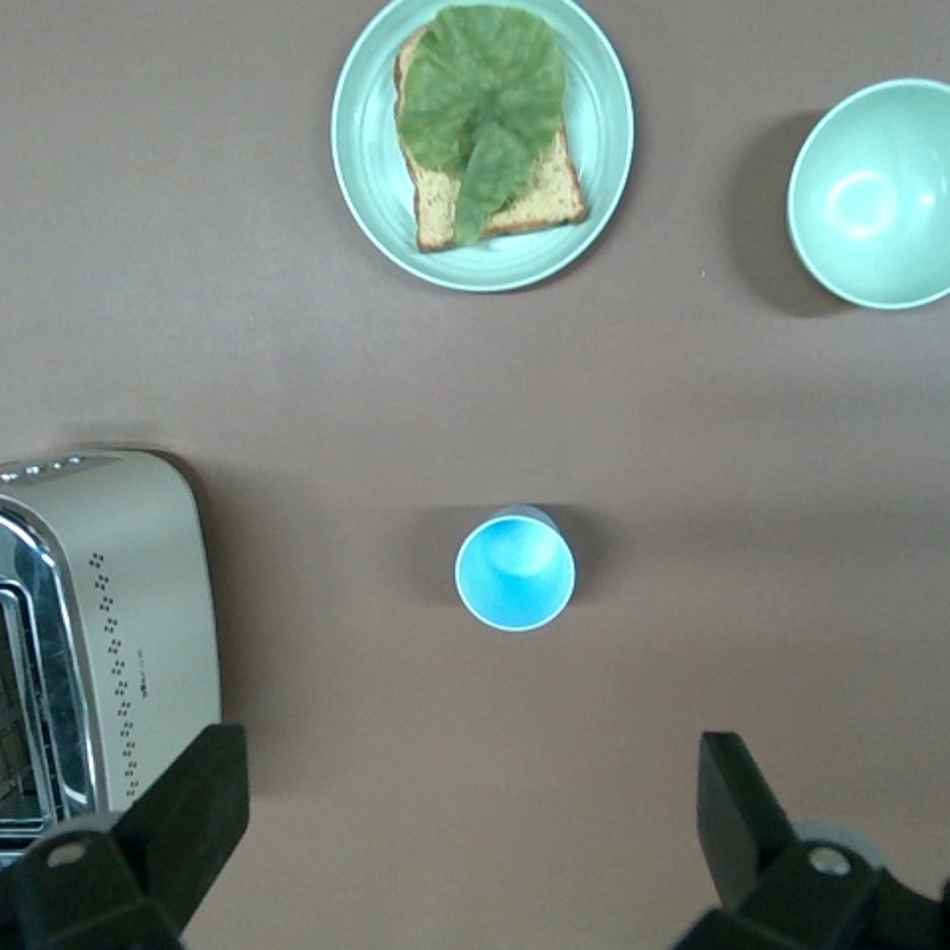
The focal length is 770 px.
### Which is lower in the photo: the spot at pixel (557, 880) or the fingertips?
The spot at pixel (557, 880)

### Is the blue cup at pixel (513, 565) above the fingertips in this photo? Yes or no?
Yes

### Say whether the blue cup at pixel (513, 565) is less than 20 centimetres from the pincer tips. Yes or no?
No

